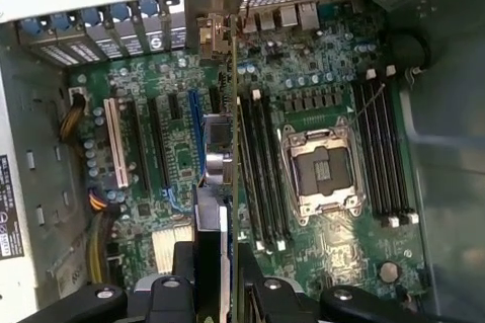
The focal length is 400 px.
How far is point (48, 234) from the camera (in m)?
0.283
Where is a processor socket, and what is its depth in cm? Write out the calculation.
Pixel: (320, 158)
Opposite edges: (316, 130), (329, 211)
Apparent span = √((329 − 316)² + (211 − 130)²) = 82 px
True span ≈ 8.2 cm
Distance from the camera = focal length × true span ÷ apparent span = 400 × 8.2 ÷ 82 = 40.0 cm
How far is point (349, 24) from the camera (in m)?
0.399
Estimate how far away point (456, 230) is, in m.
0.352
